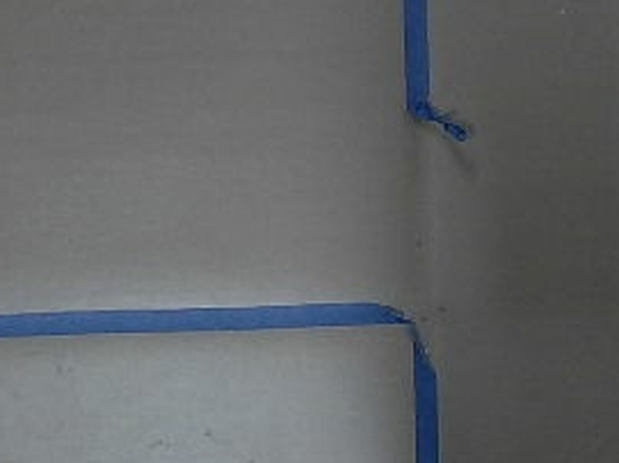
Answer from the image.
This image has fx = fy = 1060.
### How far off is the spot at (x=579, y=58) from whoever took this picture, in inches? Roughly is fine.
Roughly 18 inches.

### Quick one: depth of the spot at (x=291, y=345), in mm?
Maybe 459 millimeters.

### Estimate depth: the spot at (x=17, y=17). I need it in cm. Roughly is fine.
46 centimeters, roughly.

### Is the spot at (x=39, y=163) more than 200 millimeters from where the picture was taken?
yep

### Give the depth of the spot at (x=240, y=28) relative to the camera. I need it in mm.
About 458 millimeters.

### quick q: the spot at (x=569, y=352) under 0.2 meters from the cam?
nope

